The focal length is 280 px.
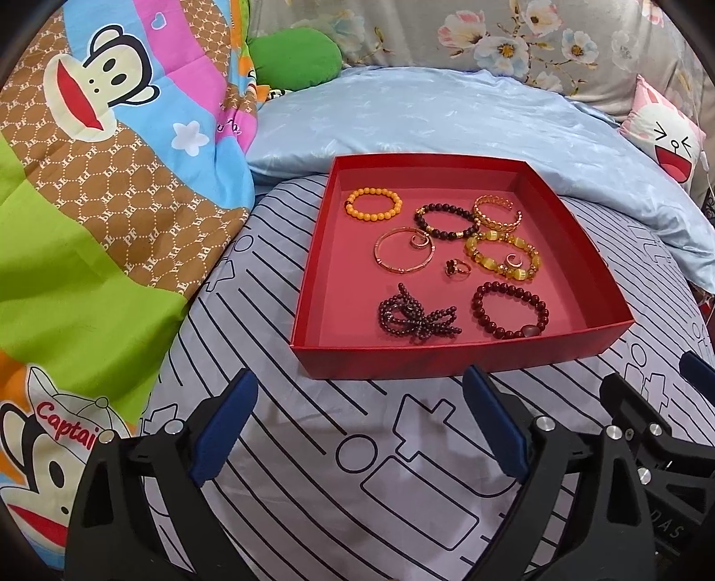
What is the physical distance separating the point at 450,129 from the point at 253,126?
33.4 cm

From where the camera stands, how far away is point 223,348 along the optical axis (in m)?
0.20

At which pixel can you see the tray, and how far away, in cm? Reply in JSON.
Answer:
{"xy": [447, 357], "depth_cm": 14.5}

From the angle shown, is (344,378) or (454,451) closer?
(454,451)

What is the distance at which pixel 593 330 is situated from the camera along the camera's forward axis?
0.410 feet

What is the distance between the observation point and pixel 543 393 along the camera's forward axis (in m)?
0.15

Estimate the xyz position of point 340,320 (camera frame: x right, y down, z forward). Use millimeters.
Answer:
(-13, 22, 209)

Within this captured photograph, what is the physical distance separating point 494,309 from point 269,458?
19.8 centimetres

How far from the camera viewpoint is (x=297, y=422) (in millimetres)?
163

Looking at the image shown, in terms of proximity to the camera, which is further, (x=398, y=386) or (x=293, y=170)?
(x=293, y=170)

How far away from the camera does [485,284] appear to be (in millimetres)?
210

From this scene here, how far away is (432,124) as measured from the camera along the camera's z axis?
0.38m

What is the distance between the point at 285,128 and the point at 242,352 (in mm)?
385

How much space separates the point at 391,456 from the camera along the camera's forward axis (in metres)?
0.14

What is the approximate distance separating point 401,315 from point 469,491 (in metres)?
0.14

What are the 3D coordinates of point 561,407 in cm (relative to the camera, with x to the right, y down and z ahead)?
(14.5, 8.3, 14.3)

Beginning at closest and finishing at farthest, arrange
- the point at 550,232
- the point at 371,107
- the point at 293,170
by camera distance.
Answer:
the point at 550,232 < the point at 293,170 < the point at 371,107

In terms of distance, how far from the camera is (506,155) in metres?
0.31
